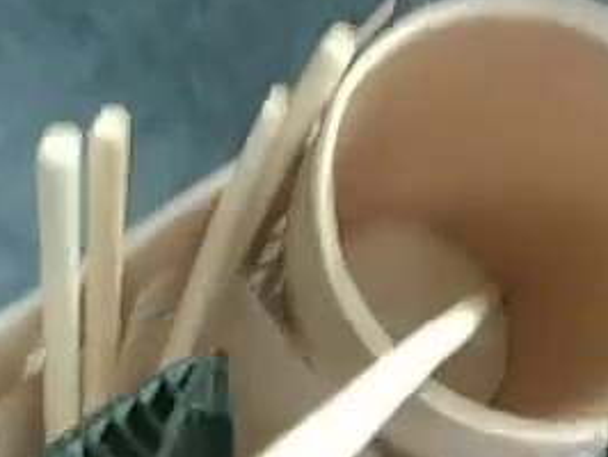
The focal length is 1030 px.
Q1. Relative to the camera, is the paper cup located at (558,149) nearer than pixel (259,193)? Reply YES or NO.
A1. NO

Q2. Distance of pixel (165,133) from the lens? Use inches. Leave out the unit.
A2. 14.4

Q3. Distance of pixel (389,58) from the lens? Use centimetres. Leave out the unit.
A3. 17.6

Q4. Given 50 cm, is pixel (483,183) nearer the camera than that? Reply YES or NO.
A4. YES

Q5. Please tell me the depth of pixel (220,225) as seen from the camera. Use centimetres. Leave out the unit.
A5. 17.8

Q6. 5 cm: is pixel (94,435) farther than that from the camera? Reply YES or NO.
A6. YES

